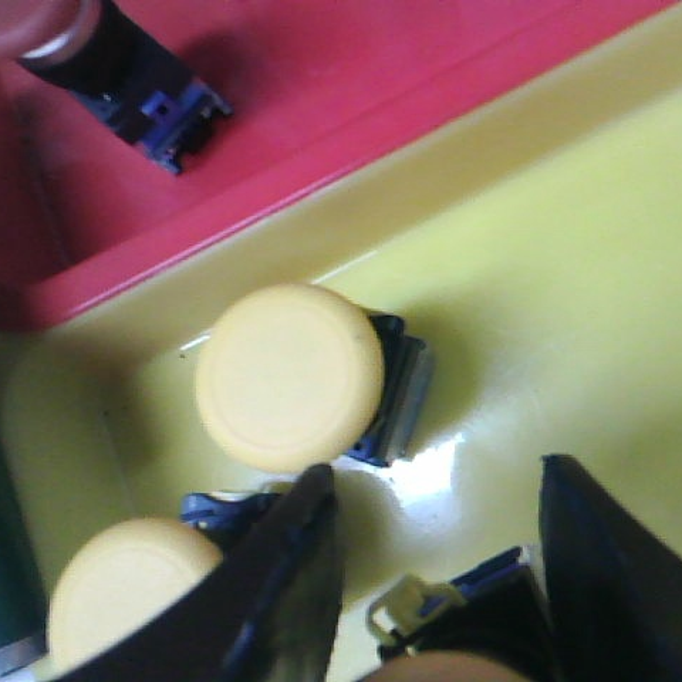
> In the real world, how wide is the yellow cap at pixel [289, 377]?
3.8 cm
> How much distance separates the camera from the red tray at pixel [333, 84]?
23.6 cm
